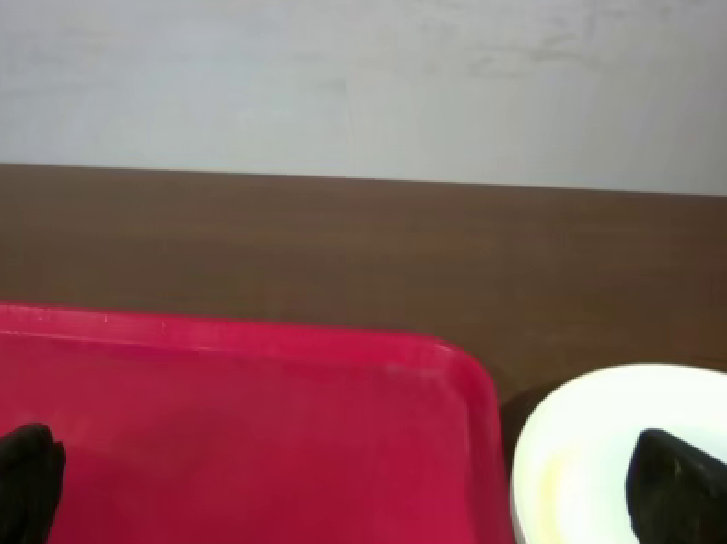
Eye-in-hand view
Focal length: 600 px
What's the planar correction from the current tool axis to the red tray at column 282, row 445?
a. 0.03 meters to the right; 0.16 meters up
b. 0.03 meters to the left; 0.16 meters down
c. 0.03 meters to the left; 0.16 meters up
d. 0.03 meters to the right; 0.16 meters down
b
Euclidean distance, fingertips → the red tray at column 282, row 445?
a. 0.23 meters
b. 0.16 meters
a
